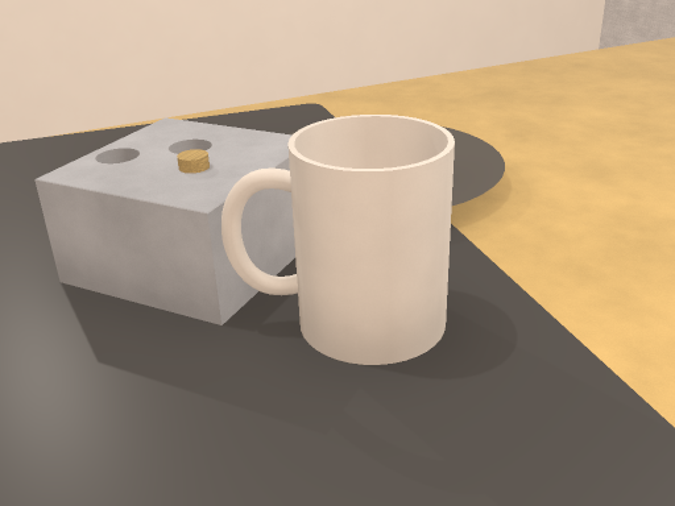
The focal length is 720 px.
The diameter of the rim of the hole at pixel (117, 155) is 3 cm.
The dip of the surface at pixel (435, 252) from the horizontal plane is 90 degrees.
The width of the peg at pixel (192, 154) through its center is 2 cm.
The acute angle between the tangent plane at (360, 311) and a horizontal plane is 90 degrees.
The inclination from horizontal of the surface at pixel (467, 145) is 13 degrees.
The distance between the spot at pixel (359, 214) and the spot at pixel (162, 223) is 12 cm.
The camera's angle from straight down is 61 degrees.
